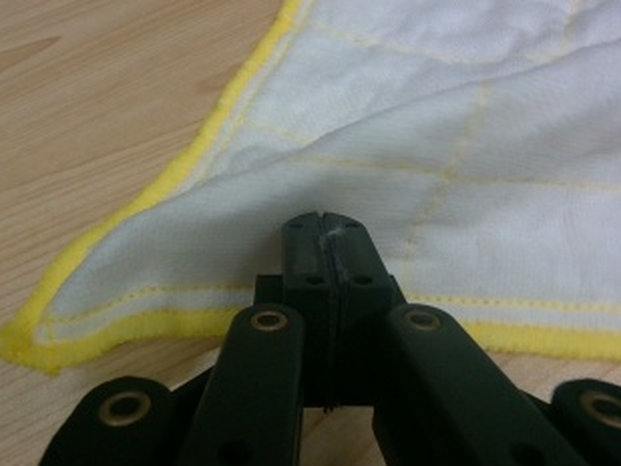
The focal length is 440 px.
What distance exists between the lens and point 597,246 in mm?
117

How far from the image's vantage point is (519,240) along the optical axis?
117mm

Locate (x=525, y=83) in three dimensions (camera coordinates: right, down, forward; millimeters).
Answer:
(68, -47, 143)

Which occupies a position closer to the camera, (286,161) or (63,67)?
(286,161)

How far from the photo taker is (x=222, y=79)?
14.6cm

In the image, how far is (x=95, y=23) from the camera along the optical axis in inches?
6.30

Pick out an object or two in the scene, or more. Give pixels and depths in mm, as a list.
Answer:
- cloth (497, 157): 129 mm

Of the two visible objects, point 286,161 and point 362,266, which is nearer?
point 362,266

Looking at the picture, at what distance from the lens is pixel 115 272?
0.094 metres

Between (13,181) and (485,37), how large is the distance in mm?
162

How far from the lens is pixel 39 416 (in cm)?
9.8

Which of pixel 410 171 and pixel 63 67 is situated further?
pixel 63 67

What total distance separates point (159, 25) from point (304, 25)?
0.054 metres

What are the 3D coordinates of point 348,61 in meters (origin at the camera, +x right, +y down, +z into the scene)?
(0.013, -0.058, 0.149)

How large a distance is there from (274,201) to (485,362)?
0.185 ft

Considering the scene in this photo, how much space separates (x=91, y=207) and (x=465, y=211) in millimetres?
106

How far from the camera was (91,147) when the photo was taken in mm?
133

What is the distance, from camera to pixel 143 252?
95 millimetres
